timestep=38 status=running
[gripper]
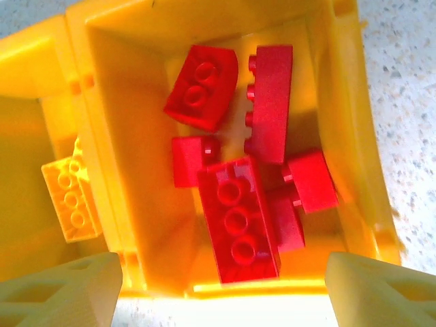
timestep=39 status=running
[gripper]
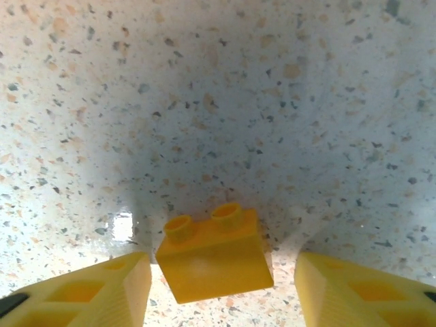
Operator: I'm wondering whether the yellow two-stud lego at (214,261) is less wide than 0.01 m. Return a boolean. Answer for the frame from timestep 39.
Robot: False
